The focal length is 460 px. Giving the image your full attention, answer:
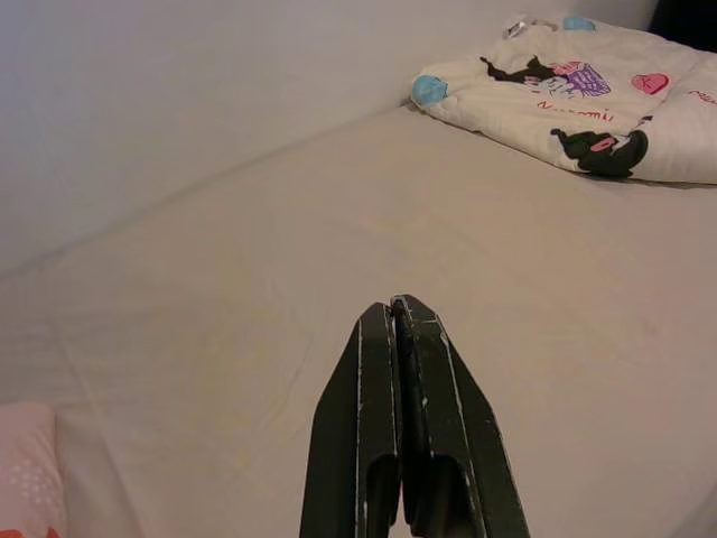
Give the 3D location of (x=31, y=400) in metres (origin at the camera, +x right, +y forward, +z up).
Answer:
(-0.421, 0.592, -0.168)

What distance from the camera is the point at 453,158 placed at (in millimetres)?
893

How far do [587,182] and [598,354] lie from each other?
394mm

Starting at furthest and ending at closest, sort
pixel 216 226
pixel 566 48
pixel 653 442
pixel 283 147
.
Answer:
1. pixel 566 48
2. pixel 283 147
3. pixel 216 226
4. pixel 653 442

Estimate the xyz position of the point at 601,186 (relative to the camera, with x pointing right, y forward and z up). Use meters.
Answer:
(0.419, 0.809, 0.144)

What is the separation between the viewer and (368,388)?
0.253 feet

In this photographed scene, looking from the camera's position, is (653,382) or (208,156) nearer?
(653,382)

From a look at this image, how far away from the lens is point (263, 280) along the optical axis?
2.272 ft

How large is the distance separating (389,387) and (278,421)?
18.96 inches

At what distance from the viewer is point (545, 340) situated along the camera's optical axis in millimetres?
562

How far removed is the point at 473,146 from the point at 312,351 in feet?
1.842

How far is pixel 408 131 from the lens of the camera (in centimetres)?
98.6

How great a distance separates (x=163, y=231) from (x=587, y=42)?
1.131 m

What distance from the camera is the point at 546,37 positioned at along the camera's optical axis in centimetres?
119.1

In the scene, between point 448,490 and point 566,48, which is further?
point 566,48

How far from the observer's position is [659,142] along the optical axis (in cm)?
78.3

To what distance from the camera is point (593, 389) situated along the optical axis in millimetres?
511

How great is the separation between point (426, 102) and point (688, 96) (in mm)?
506

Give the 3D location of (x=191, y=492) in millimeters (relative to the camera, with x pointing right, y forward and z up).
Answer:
(-179, 486, -235)

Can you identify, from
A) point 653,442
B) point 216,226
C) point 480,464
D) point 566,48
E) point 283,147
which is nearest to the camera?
point 480,464

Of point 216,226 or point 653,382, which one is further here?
point 216,226

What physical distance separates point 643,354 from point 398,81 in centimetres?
78.4

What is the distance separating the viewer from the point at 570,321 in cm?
58.2
